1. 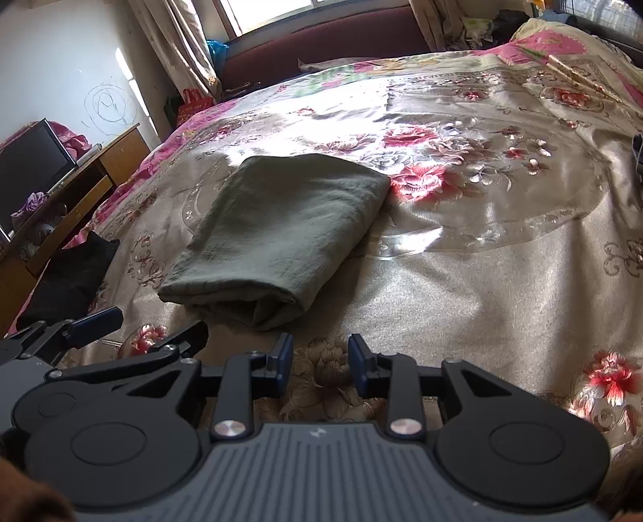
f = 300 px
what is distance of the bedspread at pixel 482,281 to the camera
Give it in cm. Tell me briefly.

21.2 centimetres.

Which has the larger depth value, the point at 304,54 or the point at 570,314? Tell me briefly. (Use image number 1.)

I think the point at 304,54.

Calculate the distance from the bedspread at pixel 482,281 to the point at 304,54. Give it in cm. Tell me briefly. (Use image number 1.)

Roughly 225.8 centimetres.

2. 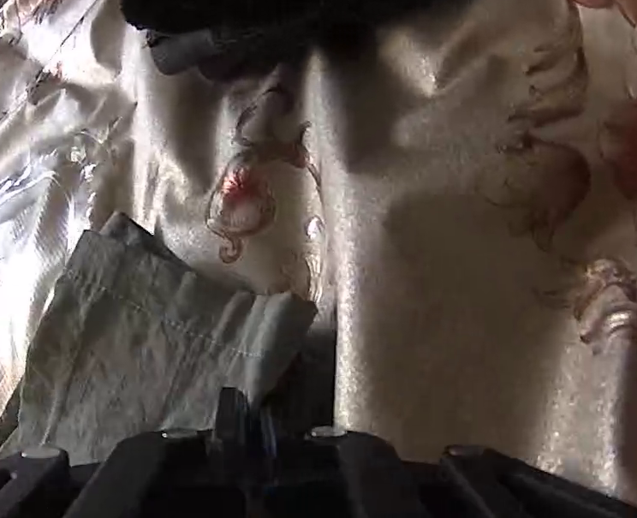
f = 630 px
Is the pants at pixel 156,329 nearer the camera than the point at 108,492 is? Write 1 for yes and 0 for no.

0

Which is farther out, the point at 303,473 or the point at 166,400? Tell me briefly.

The point at 166,400 lies farther out.

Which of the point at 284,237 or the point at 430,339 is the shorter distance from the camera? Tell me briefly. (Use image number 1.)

Closer: the point at 430,339

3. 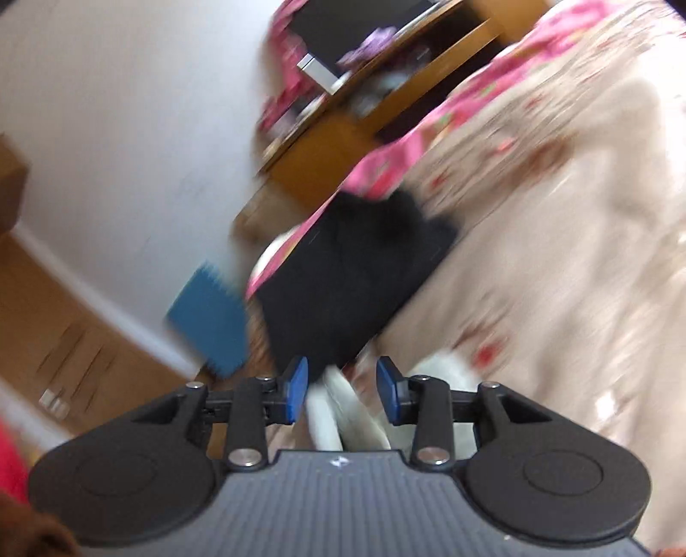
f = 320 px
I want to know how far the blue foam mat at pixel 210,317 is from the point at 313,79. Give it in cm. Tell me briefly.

Estimated: 135.2 centimetres.

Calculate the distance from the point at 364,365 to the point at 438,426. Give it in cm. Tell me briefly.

22.1 centimetres or so.

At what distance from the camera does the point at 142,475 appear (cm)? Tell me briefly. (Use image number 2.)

Somewhere near 8.0 centimetres.

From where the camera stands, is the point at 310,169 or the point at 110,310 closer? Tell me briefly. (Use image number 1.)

The point at 110,310 is closest.

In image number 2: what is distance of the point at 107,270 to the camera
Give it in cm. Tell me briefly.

The camera is 19.6 centimetres from the point at 107,270.

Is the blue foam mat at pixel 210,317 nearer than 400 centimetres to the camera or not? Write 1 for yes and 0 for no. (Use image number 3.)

1

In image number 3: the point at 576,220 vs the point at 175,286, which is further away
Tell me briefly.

The point at 175,286.

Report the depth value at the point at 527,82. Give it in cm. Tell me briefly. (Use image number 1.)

51.9 centimetres or so.

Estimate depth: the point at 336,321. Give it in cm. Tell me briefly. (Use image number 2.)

Maybe 15.5 centimetres.

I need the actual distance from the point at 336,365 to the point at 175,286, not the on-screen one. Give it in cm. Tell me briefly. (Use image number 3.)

I get 173.4 centimetres.

